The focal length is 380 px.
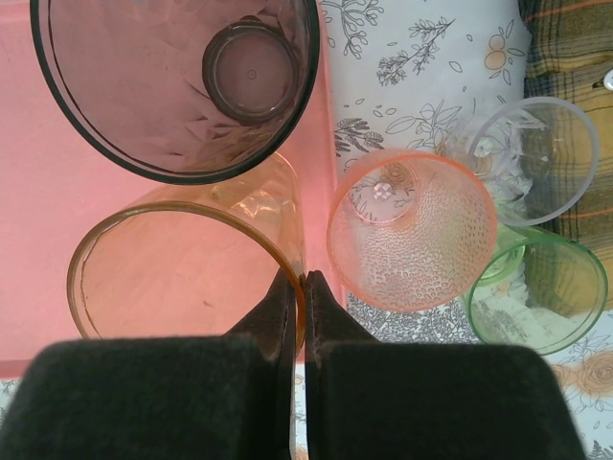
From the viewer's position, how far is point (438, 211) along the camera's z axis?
23.3 cm

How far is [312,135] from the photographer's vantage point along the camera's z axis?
24.9cm

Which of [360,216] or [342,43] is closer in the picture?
[342,43]

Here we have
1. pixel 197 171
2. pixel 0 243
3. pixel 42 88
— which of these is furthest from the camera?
pixel 0 243

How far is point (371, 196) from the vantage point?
0.870 feet

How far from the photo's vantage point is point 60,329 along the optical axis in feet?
1.006

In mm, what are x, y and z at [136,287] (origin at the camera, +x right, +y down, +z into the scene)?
(-71, 25, 155)

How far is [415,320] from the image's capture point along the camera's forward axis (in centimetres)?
29.6

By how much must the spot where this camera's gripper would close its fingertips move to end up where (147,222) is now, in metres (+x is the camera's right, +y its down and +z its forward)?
(-0.065, -0.021, 0.006)

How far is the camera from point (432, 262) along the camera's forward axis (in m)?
0.210

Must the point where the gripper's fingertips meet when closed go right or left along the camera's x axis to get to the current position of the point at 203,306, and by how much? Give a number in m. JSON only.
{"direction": "left", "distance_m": 0.045}

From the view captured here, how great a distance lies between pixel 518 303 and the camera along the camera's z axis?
0.263m

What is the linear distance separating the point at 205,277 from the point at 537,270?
220 mm

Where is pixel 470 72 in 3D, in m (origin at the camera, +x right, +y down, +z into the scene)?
(0.103, -0.099, 0.236)

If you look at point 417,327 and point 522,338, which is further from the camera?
point 417,327

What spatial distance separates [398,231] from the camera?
0.268 m

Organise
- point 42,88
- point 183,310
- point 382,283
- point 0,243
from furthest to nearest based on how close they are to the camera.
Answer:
point 0,243, point 42,88, point 382,283, point 183,310

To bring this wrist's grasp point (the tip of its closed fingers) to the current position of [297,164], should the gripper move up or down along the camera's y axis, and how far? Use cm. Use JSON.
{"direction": "up", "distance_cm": 6.3}

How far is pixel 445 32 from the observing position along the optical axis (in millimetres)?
229

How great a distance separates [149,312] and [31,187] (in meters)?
0.185

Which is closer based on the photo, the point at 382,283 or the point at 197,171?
the point at 197,171

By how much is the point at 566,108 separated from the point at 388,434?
0.200 m

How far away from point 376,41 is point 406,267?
0.460 ft

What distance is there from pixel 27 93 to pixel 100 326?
7.74 inches

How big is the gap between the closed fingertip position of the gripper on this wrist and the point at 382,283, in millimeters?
64

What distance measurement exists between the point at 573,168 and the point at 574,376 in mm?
207

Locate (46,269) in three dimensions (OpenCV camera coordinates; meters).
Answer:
(-0.203, 0.032, 0.289)
